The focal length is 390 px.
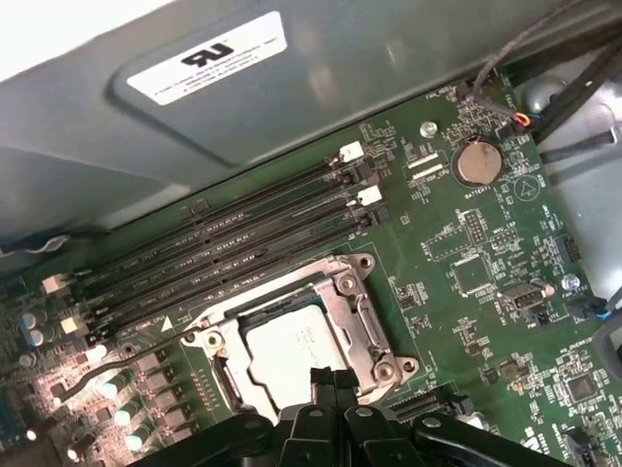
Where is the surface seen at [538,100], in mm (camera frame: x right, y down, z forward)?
(118, -71, 197)

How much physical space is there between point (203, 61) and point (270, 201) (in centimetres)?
11.4

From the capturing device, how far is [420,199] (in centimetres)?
18.7

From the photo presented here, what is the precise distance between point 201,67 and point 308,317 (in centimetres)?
13.1

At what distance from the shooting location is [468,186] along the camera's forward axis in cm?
18.6

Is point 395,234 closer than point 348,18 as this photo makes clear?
No

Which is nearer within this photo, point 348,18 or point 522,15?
point 348,18

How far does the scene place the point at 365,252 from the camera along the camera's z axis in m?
0.189

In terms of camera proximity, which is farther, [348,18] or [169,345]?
[169,345]

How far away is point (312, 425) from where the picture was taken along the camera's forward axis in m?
0.103

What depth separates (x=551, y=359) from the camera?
0.191m

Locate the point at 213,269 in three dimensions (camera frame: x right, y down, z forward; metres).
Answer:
(-0.048, 0.015, 0.190)

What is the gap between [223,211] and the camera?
0.187 metres

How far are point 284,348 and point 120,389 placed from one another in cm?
8.7

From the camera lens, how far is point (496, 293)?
19.0cm

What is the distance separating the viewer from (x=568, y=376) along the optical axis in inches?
7.55

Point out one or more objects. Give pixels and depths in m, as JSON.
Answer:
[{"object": "cpu", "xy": [291, 356], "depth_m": 0.186}, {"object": "socket", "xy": [363, 310], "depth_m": 0.184}]

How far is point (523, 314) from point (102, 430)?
224 millimetres
